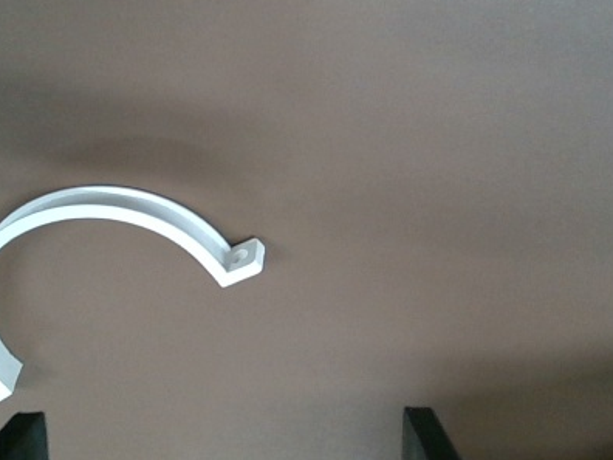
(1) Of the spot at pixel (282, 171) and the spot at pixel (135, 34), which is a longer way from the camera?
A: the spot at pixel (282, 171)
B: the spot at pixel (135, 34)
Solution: A
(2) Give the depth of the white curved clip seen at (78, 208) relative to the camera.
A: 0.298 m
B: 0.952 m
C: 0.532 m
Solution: A
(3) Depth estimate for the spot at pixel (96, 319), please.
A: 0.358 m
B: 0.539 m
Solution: A
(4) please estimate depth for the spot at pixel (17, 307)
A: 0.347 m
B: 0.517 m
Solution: A
